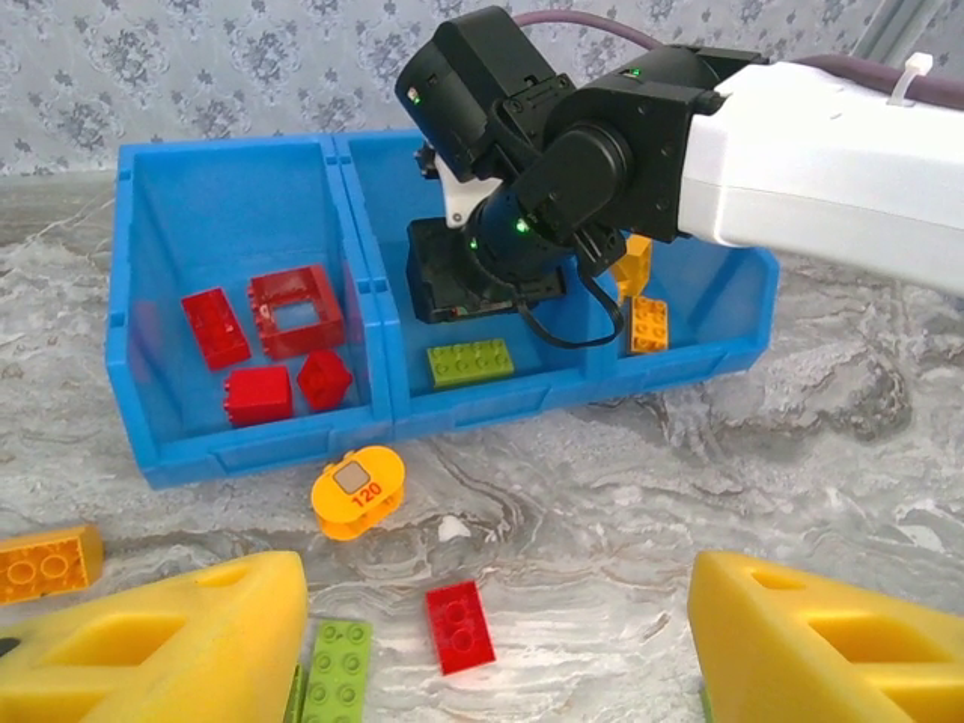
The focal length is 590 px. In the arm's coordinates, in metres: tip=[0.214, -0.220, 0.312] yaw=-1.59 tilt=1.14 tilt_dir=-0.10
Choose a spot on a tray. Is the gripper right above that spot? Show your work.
Tray: pixel (241, 452)
Where the gripper would land: below the picture
Error right in the picture ≈ -0.119 m
Error up in the picture ≈ 0.157 m
Picture right, in the arm's axes = (cos(yaw), sin(yaw)) = (cos(-1.59), sin(-1.59)) = (-0.019, -1.000)
Picture up, in the arm's axes = (-sin(yaw), cos(yaw)) = (1.000, -0.019)
Move = error right · picture right + error up · picture up = -0.119 · (-0.019, -1.000) + 0.157 · (1.000, -0.019) = (0.159, 0.116) m
Target = tip + move = (0.214, -0.220) + (0.159, 0.116) = (0.373, -0.104) m
Length of the move = √(0.159² + 0.116²) = 0.197 m
Lined up (within 0.02 m)? 0.197 ≥ 0.02, so no
